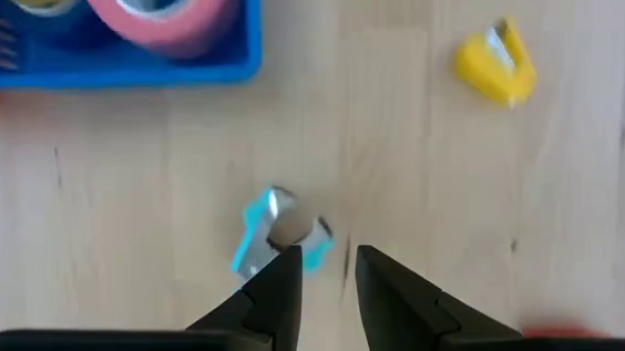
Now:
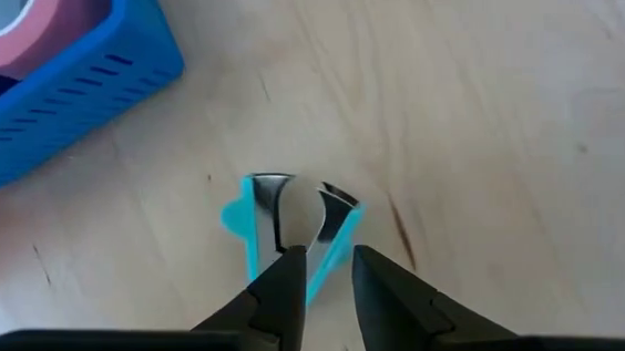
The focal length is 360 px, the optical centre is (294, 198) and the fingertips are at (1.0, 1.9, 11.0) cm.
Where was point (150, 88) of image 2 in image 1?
[223, 86]
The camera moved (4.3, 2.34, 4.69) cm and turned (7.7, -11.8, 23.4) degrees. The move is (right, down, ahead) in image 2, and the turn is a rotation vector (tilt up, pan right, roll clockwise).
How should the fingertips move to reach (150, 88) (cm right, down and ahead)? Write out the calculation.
Match in image 1: (223, 86)
Lens distortion: small
With the camera's turn undone = (223, 86) rotated by (-7.7, 11.8, -23.4) degrees = (270, 159)
Parallax in x = 270 - 150 = 120 px
Pixels from centre = 270 - 294 = -24 px
Depth = (focal length * move right - pixels from centre * move ahead) / parallax = (360 * 4.3 - (-24) * 4.69) / 120 = (1548 - (-112.56)) / 120 = 1660.56 / 120 = 13.8 cm
Right of the camera = (x - centre x) * depth / focal length = (150 - 294) * 13.8 / 360 = -5.5 cm
Down from the camera = (y - centre y) * depth / focal length = (88 - 198) * 13.8 / 360 = -4.2 cm
From the fingertips = (right, down, depth) - fingertips = (-5.5, -4.2, 13.8) - (1.0, 1.9, 11.0) = (-6.5, -6.1, 2.8) cm
Would closing now pinch that exact spot? no
